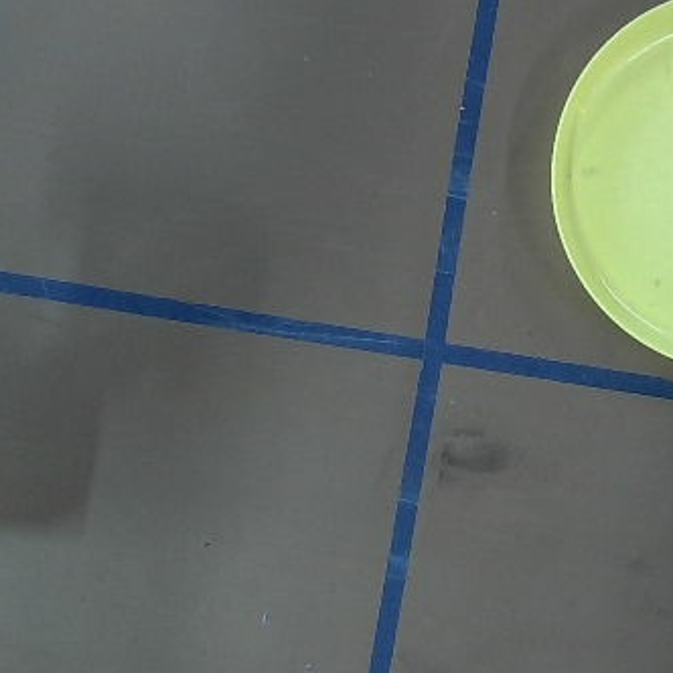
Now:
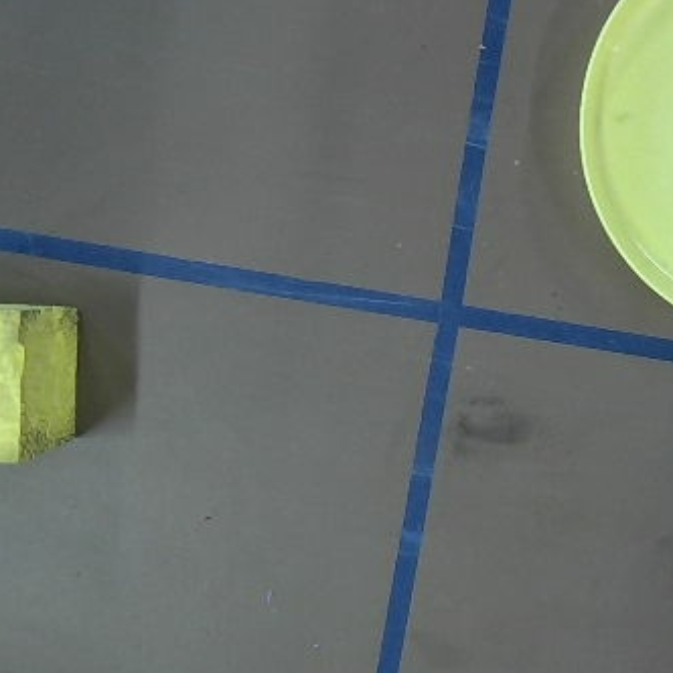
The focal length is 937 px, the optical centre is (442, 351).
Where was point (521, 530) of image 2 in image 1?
[502, 553]
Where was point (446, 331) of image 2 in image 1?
[431, 367]
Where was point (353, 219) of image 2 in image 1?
[344, 265]
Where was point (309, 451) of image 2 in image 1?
[302, 480]
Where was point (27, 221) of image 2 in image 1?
[41, 268]
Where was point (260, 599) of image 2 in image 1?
[256, 621]
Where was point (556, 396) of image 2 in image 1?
[533, 427]
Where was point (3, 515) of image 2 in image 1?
[13, 543]
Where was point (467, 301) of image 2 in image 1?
[449, 339]
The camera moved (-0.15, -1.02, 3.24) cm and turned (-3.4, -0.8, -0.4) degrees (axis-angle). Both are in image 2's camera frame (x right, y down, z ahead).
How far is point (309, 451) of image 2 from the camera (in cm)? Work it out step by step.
In image 1: (302, 480)
Lens distortion: small
Corrected for the turn = (302, 480) rotated by (3.4, 0.8, 0.4) degrees = (315, 423)
Parallax in y = 423 - 451 = -28 px
Pixels from centre = 423 - 351 = 72 px
Depth = (focal length * move down - pixels from centre * move ahead) / parallax = (937 * (-1.02) - 72 * 3.24) / (-28) = (-955.74 - 233.28) / (-28) = -1189.02 / (-28) = 42.5 cm
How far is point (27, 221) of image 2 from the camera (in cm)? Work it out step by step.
In image 1: (41, 268)
Lens distortion: small
Corrected for the turn = (41, 268) rotated by (3.4, 0.8, 0.4) degrees = (54, 209)
Parallax in x = 54 - 27 = 27 px
Pixels from centre = 54 - 442 = -388 px
Depth = (focal length * move right - pixels from centre * move ahead) / parallax = (937 * (-0.15) - (-388) * 3.24) / 27 = (-140.55 - (-1257.12)) / 27 = 1116.57 / 27 = 41.4 cm
